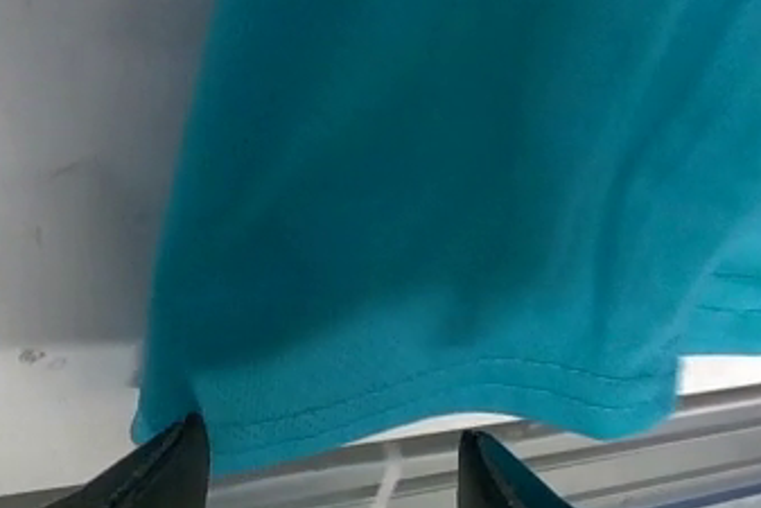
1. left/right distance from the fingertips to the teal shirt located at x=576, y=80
right 38 millimetres
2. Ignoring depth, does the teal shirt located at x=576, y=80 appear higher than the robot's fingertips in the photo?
yes
